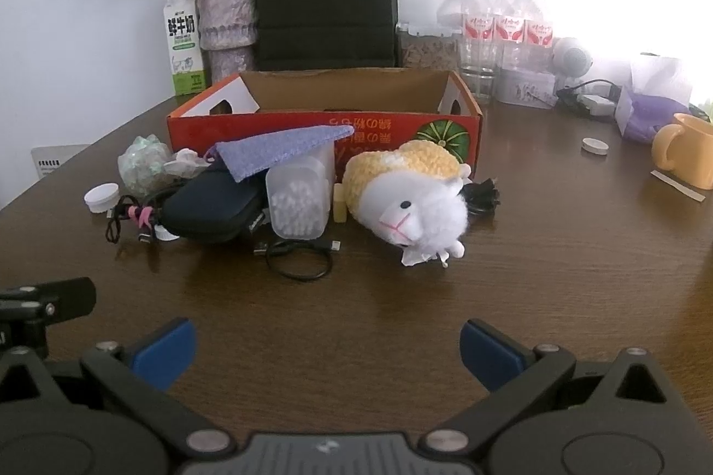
How wide do my fingers need to spread to hold the dark pouch seen at (x=211, y=209)? Measure in inches. Answer: 2.9
What is the distance between the camera and the dark pouch seen at (x=211, y=209)? Measure in inches. Answer: 11.2
I want to know how far the red cardboard box seen at (x=342, y=93) is from the dark pouch seen at (x=211, y=209). Measure in inches. Answer: 14.8
